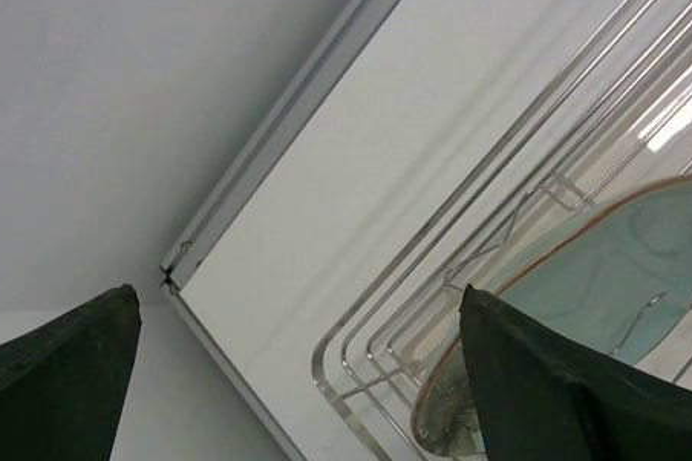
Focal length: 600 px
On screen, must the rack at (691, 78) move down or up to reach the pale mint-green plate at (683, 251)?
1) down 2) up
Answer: 1
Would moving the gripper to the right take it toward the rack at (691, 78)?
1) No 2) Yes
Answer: 2
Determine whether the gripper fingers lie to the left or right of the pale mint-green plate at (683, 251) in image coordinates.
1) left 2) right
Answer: 1
